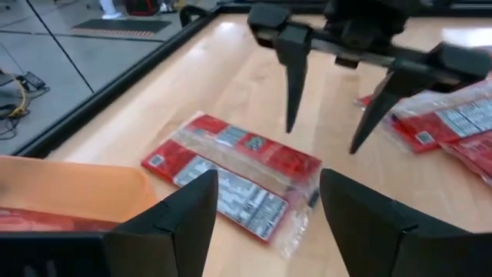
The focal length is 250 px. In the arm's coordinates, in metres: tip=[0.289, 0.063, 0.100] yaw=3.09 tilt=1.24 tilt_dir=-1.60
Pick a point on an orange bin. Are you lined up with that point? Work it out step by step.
Orange bin: at (103, 192)
Going straight down, the gripper lands: below the picture
Error right in the picture ≈ -0.130 m
Error up in the picture ≈ 0.053 m
Picture right, in the arm's axes = (cos(yaw), sin(yaw)) = (cos(3.09), sin(3.09)) = (-0.999, 0.052)
Picture up, in the arm's axes = (-sin(yaw), cos(yaw)) = (-0.052, -0.999)
Move = error right × picture right + error up × picture up = -0.130 × (-0.999, 0.052) + 0.053 × (-0.052, -0.999) = (0.127, -0.060) m
Goal = tip + move = (0.289, 0.063) + (0.127, -0.060) = (0.416, 0.003) m
Distance to move = √(0.127² + (-0.060)²) = 0.140 m
Lined up (within 0.02 m)? 0.140 ≥ 0.02, so no
